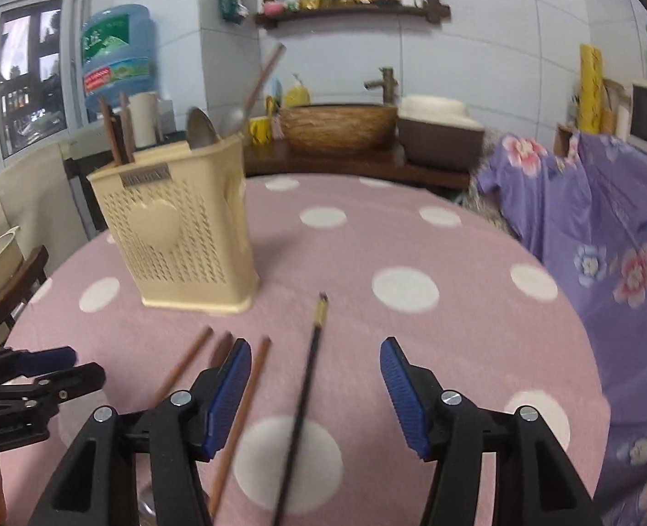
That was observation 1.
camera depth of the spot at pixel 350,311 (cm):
25.7
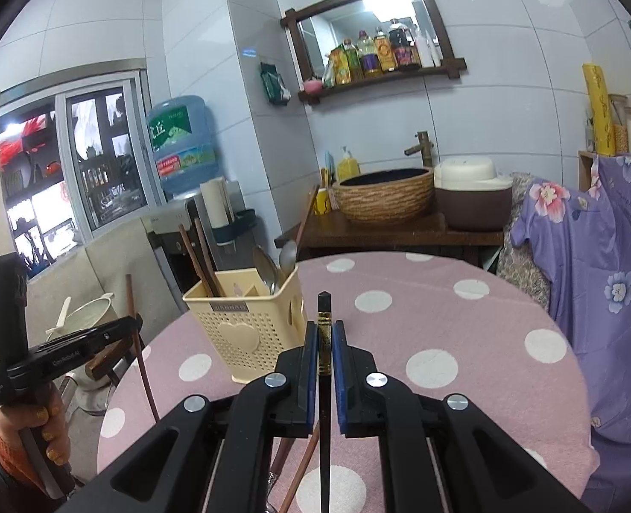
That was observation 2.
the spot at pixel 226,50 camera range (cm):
76.8
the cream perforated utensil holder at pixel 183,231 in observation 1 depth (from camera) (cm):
20.9
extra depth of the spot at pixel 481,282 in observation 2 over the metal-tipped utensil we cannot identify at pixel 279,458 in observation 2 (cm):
20.2
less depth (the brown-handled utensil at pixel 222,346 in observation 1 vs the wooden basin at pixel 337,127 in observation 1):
brown-handled utensil
